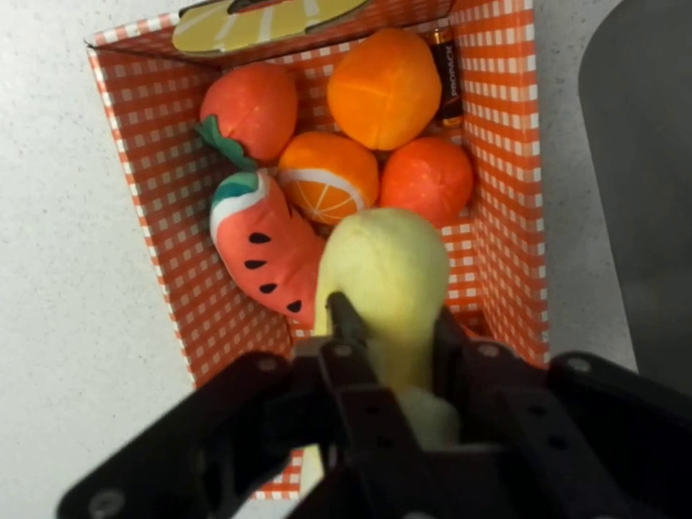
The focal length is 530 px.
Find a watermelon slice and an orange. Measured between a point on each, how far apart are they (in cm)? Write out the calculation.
Watermelon slice: at (268, 242), depth ≈ 27.5 cm
Orange: at (329, 168), depth ≈ 27.5 cm
Offset across the image ≈ 5.0 cm
Depth offset = 27.5 - 27.5 = 0.0 cm
Distance = sqrt(offset across the image^2 + depth offset^2) = sqrt(5.0^2 + 0.0^2) = 5.0 cm
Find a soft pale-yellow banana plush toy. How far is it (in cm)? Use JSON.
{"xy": [386, 258], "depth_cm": 15.3}
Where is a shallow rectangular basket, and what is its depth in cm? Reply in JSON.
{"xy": [153, 80], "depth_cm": 26.3}
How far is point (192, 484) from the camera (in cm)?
8.8
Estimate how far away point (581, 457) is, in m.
0.084
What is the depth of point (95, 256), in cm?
40.6
